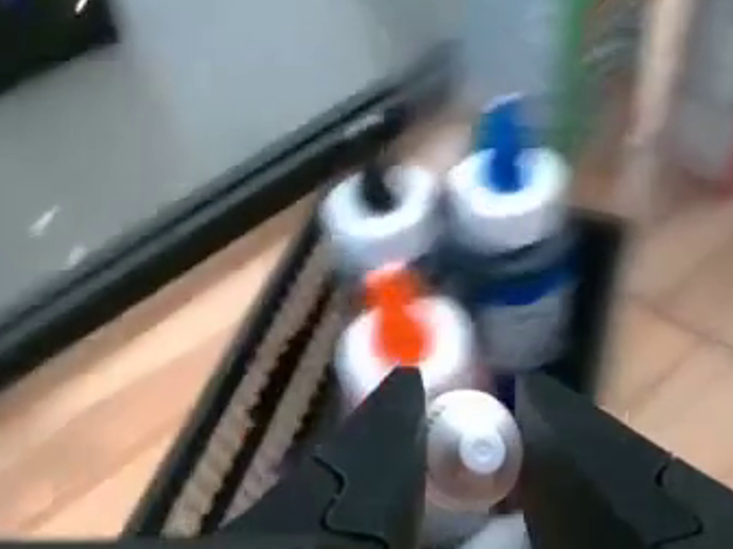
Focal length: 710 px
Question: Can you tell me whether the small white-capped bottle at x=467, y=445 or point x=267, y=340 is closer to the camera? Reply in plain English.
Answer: The small white-capped bottle at x=467, y=445 is nearer.

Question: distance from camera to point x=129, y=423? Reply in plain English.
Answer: I'd say 10.8 inches.

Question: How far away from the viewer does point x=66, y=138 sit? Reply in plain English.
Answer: That's 75.2 inches.

